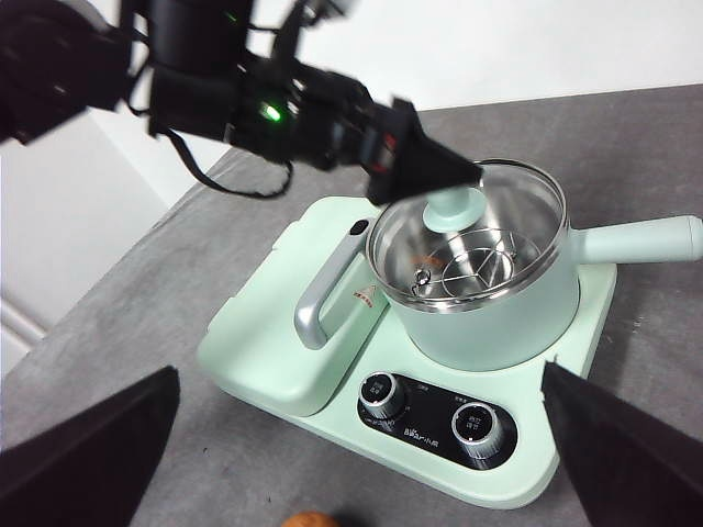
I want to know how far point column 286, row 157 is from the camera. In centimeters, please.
32.7
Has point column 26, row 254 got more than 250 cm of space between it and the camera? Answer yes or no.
No.
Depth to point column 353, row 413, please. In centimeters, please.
41.3
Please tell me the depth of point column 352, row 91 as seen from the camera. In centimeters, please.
31.6
